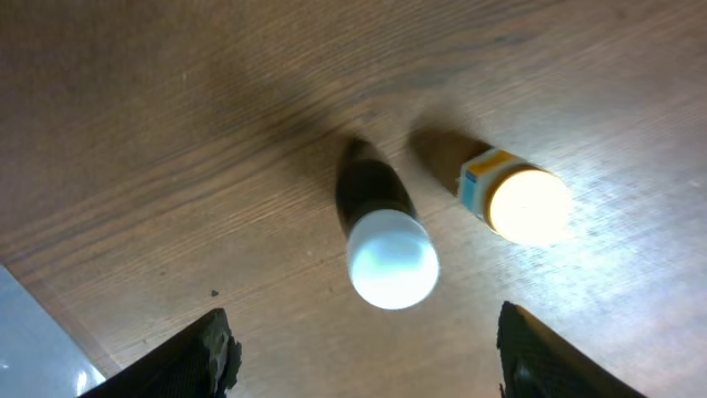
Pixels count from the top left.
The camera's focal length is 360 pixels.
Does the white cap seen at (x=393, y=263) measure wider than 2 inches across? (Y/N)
N
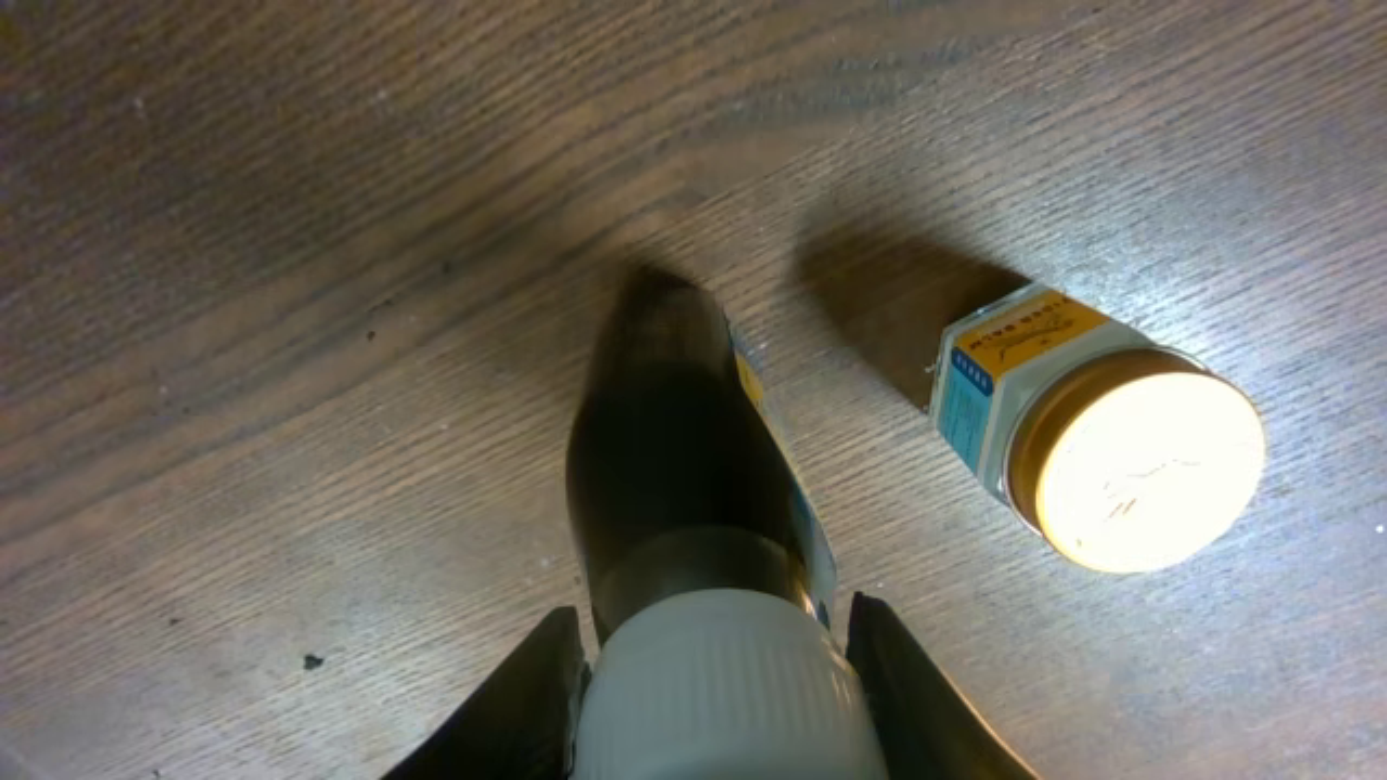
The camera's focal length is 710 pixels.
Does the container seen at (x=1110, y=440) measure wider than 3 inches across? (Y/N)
N
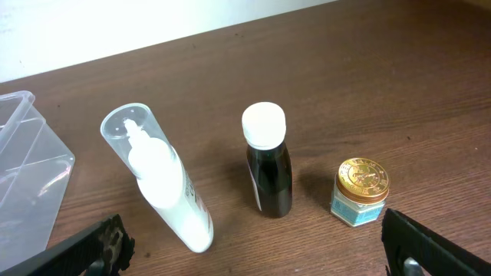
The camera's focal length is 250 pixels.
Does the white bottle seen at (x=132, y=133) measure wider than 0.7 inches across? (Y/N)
Y
